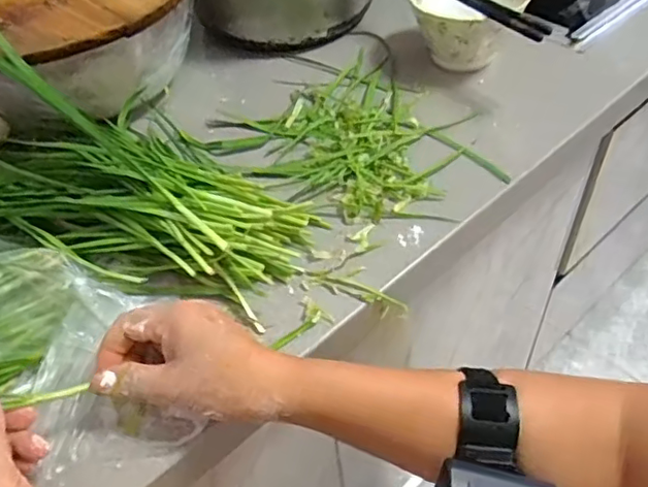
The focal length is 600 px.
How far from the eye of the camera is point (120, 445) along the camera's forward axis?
400mm

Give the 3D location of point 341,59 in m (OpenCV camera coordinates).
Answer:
(0.019, -0.210, 0.675)

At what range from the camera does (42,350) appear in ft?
1.395

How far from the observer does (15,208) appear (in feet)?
1.683

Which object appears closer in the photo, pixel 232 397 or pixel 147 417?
pixel 232 397

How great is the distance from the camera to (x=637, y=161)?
1590 millimetres

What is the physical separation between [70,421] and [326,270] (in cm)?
21.5

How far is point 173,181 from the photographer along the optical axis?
47.9 centimetres

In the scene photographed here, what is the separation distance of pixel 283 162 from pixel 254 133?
2.22 inches

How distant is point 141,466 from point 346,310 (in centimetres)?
17.9

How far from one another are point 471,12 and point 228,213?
32.1cm

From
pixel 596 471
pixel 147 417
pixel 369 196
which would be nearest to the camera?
pixel 596 471

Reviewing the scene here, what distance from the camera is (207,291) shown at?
1.562 feet

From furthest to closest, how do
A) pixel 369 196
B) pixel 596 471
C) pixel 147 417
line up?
1. pixel 369 196
2. pixel 147 417
3. pixel 596 471

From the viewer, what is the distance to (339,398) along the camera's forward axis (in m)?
0.371

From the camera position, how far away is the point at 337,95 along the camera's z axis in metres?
0.632

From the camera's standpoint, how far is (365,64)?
67.6cm

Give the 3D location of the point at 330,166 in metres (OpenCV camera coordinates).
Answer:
(0.006, -0.072, 0.551)

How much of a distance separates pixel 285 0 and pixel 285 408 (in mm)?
463

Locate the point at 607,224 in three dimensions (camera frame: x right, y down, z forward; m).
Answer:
(0.756, -0.052, 1.594)

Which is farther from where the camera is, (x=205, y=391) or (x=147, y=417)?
(x=147, y=417)

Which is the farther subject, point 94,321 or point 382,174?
point 382,174

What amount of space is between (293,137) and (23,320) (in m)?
0.301
